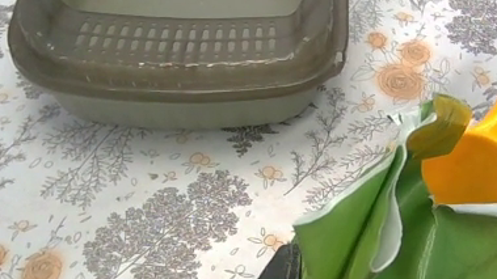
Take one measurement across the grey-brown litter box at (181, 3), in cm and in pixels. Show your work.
Actual size ≈ 25.1 cm
Opposite edges: (16, 3), (346, 3)
Apparent size = 346 - 16 = 330 px
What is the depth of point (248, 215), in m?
0.395
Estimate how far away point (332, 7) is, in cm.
39.8
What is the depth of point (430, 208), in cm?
17.0
